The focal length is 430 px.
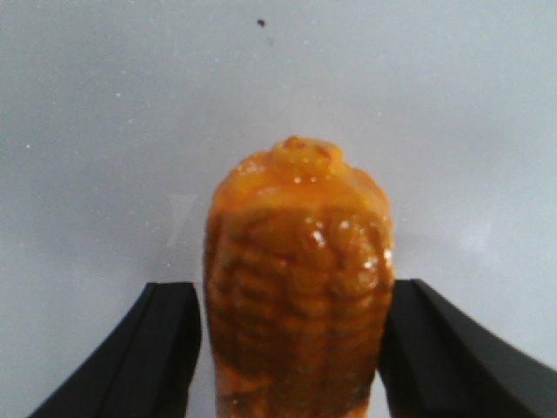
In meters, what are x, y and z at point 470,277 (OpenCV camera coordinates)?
(0.058, 0.023, 0.129)

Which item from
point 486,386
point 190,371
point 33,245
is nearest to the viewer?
point 486,386

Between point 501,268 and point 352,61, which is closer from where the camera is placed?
point 352,61

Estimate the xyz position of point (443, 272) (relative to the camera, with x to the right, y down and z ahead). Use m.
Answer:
(0.050, 0.022, 0.128)

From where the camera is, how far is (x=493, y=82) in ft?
0.35

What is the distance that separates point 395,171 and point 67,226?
0.302 ft

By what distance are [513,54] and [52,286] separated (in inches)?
5.50

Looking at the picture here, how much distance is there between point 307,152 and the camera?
0.277 feet

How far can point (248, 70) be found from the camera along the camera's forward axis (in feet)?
0.35

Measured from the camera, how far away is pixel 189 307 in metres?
0.10

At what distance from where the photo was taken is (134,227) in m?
0.12

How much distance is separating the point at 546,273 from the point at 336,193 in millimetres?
87

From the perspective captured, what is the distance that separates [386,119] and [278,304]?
57 mm

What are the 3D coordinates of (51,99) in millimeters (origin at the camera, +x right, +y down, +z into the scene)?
(-56, -25, 108)

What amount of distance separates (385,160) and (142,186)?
2.60 inches

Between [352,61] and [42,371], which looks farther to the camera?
[42,371]

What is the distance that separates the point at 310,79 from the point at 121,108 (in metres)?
0.05

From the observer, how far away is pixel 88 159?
114mm

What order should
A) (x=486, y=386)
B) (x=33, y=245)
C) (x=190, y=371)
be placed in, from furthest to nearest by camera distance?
(x=33, y=245), (x=190, y=371), (x=486, y=386)

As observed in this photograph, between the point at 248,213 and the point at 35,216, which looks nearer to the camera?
the point at 248,213

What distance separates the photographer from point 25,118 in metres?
0.11

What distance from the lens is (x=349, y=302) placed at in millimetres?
83

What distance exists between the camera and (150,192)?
0.385ft
